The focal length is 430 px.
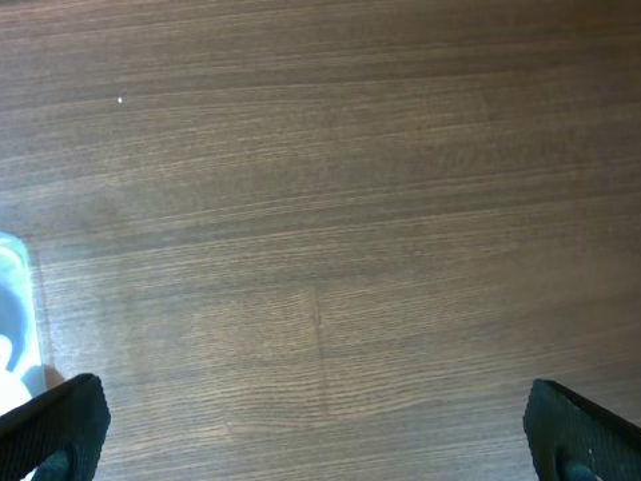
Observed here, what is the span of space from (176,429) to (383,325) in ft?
0.560

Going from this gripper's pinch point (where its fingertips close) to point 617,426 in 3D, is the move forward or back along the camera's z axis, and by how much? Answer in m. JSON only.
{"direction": "back", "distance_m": 0.024}

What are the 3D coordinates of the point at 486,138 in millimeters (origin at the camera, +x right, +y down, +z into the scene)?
(140, -86, 365)

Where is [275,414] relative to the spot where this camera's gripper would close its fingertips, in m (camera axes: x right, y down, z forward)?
(-0.032, 0.094, 0.223)

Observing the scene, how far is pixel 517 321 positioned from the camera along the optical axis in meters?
0.338

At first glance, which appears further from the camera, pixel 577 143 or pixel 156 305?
pixel 577 143

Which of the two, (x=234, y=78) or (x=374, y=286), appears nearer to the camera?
(x=374, y=286)

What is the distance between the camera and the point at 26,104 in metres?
0.352

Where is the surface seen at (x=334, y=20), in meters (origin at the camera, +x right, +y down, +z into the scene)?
(0.012, -0.193, 0.379)

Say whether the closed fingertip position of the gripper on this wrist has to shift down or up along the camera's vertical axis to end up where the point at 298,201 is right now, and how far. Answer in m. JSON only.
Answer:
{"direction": "up", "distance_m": 0.066}

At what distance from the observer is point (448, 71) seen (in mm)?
374

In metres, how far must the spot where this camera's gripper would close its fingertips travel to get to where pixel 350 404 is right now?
0.244

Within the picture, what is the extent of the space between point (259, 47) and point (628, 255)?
0.352 metres

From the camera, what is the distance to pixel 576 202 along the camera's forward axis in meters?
0.358

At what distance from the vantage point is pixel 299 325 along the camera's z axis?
0.330 meters

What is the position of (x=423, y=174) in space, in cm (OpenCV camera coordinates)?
(8.5, -5.4, 35.6)

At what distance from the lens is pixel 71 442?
0.267 ft

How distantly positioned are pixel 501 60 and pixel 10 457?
42.0 centimetres

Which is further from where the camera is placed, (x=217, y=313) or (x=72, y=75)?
(x=72, y=75)

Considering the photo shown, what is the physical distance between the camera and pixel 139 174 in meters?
0.346

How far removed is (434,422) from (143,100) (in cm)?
34.4

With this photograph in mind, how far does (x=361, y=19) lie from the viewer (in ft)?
1.247

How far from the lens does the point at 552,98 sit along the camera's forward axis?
1.227ft

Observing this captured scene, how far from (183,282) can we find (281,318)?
0.080 m

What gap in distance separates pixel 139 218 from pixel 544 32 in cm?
38.5
